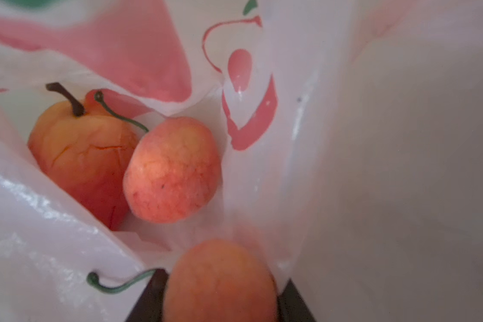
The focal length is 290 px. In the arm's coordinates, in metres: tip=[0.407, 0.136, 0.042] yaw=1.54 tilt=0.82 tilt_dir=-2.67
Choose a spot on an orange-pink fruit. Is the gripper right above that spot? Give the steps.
Orange-pink fruit: at (83, 149)
Spot straight below the gripper: (215, 284)
Offset right in the image: about -0.099 m
Offset up in the image: about 0.051 m
Image right, in the arm's axes = (cos(yaw), sin(yaw)) = (cos(1.54), sin(1.54)) = (0.031, 1.000)
Image up, in the arm's axes = (-sin(yaw), cos(yaw)) = (-1.000, 0.031)
Move = offset right * image right + offset up * image up = -0.099 * (0.031, 1.000) + 0.051 * (-1.000, 0.031) = (-0.054, -0.097) m
Goal = tip + move = (0.407, 0.136) + (-0.054, -0.097) = (0.353, 0.039) m
Length of the move = sqrt((-0.054)^2 + (-0.097)^2) = 0.111 m
Lined up (within 0.02 m)? 0.111 >= 0.02, so no
